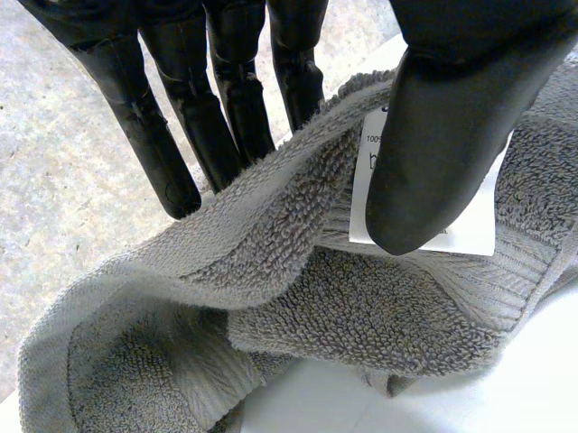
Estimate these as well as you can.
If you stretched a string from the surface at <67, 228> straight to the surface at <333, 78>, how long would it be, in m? 0.642
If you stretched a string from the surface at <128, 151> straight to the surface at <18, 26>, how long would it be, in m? 0.226
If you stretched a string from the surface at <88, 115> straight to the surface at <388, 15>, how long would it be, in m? 0.781
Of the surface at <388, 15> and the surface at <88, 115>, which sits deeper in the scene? surface at <388, 15>
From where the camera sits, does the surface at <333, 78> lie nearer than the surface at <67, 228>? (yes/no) no
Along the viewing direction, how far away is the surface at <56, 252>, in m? 0.555
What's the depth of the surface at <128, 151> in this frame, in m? 0.606
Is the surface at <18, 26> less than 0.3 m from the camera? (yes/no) no
